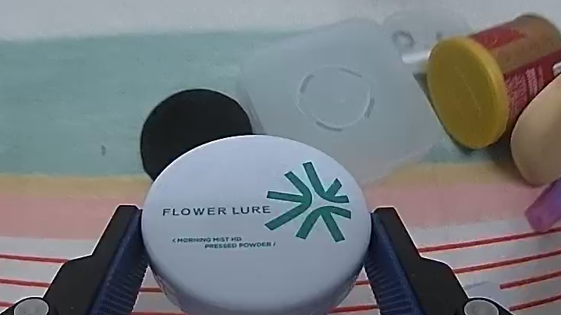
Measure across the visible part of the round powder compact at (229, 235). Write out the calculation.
Real size ≈ 5.4 cm
Edges: (142, 235), (371, 235)
Size in the image = 371 - 142 = 229 px
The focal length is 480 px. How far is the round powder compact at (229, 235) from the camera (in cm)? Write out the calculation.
Distance from the camera = focal length · real size / size in the image = 480 · 5.4 / 229 = 11.3 cm
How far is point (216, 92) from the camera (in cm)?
23.9
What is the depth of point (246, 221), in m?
0.110
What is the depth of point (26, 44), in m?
0.265
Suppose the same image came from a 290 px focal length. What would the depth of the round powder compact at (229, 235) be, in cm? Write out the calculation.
Distance from the camera = focal length · real size / size in the image = 290 · 5.4 / 229 = 6.8 cm
